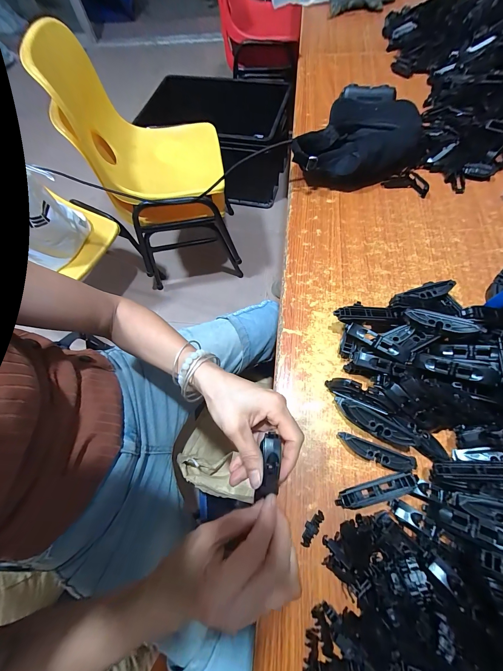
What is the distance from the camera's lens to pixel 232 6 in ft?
3.157

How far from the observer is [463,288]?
384 mm

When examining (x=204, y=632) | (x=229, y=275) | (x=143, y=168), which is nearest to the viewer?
(x=204, y=632)

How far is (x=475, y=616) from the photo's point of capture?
0.220m

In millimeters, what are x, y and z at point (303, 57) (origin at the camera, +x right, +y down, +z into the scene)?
(122, -648, 621)

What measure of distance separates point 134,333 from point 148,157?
75.0cm

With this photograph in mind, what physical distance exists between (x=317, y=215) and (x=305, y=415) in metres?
0.333

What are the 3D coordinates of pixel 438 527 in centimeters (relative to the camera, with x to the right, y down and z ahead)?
(18.1, 18.6, 25.8)

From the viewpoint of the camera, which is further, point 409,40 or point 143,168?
point 143,168

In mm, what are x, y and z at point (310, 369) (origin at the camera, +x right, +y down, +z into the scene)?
(77, 44, 348)

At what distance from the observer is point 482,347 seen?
0.287 metres

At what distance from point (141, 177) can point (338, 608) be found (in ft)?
3.382

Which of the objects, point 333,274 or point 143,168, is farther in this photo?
point 143,168

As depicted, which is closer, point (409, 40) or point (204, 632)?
point (204, 632)

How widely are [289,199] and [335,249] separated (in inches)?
5.35

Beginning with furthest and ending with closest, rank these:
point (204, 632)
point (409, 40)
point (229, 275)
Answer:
1. point (229, 275)
2. point (409, 40)
3. point (204, 632)

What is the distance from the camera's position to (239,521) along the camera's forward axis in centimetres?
21.6

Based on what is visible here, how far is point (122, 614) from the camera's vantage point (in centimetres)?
22.1

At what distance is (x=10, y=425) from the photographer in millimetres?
213

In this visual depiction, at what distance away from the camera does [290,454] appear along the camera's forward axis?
0.239 meters

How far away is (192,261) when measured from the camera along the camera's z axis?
3.795 feet

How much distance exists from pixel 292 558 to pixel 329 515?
9.6 centimetres

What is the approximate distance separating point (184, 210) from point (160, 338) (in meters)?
0.618
